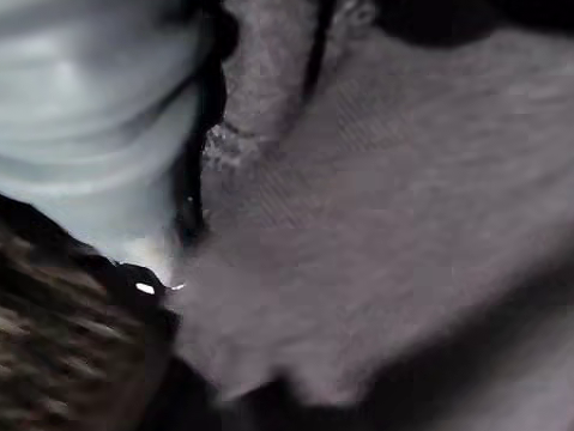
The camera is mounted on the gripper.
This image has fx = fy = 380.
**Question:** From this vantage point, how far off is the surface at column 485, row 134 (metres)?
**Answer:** 0.085 metres

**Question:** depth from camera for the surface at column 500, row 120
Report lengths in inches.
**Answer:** 3.4 inches

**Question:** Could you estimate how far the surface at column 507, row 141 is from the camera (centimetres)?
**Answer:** 8.6 centimetres

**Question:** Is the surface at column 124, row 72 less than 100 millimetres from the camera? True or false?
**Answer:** True

